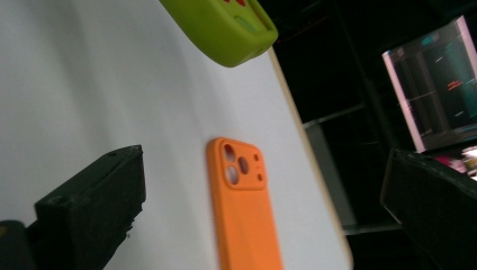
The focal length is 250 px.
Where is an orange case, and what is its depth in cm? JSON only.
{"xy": [244, 215], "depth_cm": 22.3}
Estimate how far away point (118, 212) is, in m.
0.07
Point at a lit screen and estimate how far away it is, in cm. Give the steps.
Pixel: (439, 84)
Opposite edges: (423, 36), (460, 142)
Size in the image = √((460 − 423)² + (142 − 36)²) = 112 px
Real size ≈ 56.6 cm
Depth = focal length × real size / size in the image = 250 × 56.6 / 112 = 126.3 cm
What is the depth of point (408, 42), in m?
1.18
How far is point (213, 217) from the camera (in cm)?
19.7
